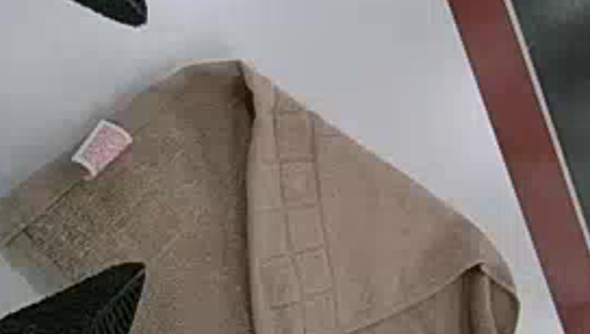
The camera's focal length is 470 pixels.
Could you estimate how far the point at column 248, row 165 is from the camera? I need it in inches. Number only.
11
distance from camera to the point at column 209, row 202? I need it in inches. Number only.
11
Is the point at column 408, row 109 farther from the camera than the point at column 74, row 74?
Yes
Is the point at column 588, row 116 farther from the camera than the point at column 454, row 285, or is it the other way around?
point at column 588, row 116
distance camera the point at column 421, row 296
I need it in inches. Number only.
15
